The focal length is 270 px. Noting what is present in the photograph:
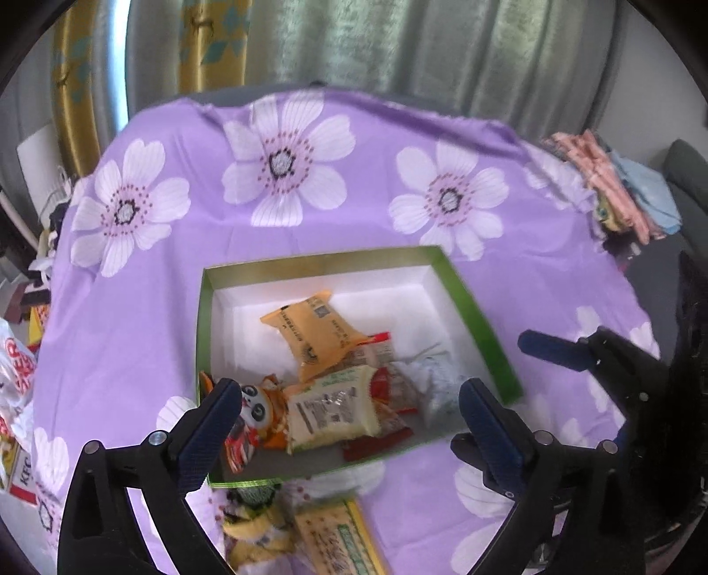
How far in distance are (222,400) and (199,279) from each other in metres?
0.273

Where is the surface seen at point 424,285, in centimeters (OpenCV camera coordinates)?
(9.7, -2.3, 35.7)

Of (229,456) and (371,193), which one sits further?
(371,193)

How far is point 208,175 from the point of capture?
1.174ft

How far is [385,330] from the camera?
31.1cm

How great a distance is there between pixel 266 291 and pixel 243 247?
113mm

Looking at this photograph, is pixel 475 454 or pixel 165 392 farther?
pixel 165 392

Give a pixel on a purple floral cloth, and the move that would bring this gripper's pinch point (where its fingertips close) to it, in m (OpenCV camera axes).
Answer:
(310, 177), offset (-0.065, -0.232, 0.266)

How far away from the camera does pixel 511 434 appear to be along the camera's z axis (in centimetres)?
6.7

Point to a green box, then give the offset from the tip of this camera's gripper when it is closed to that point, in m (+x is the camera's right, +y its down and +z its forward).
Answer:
(480, 319), offset (0.132, -0.017, 0.126)

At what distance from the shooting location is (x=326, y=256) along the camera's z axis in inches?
10.83

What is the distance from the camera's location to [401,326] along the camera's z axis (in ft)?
1.040

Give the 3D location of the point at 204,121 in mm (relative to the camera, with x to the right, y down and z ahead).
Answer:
(-229, -281, 308)

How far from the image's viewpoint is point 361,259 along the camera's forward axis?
29.4cm

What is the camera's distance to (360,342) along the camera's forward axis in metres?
0.264

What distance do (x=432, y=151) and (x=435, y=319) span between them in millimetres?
293

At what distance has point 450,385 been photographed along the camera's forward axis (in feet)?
0.741

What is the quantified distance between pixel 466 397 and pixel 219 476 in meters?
0.167

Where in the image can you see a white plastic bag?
(13, 376)

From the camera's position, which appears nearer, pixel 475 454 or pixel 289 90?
pixel 475 454
